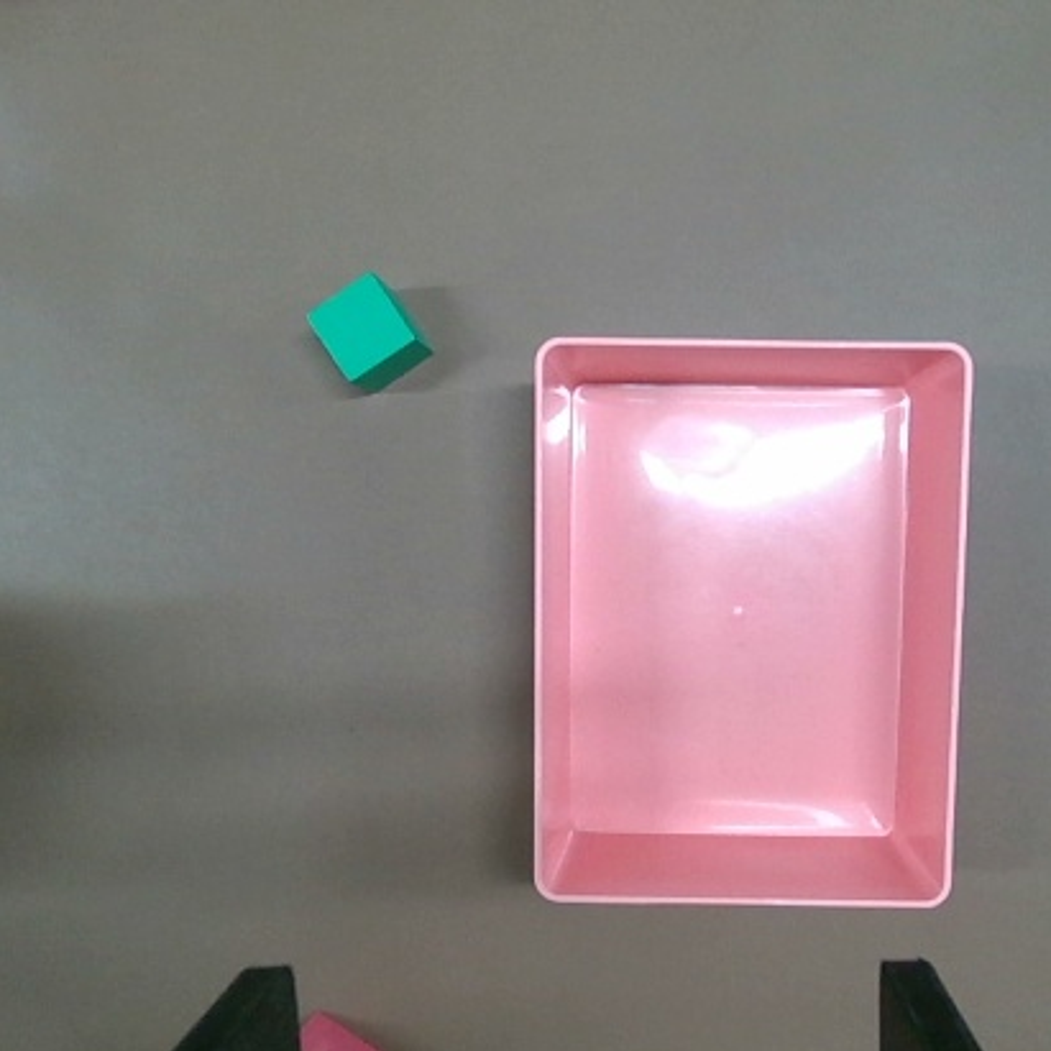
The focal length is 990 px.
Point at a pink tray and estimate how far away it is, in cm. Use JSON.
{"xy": [755, 499], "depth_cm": 64.3}
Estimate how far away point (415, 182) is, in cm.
62.9
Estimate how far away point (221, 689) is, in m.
0.665
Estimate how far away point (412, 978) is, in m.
0.683
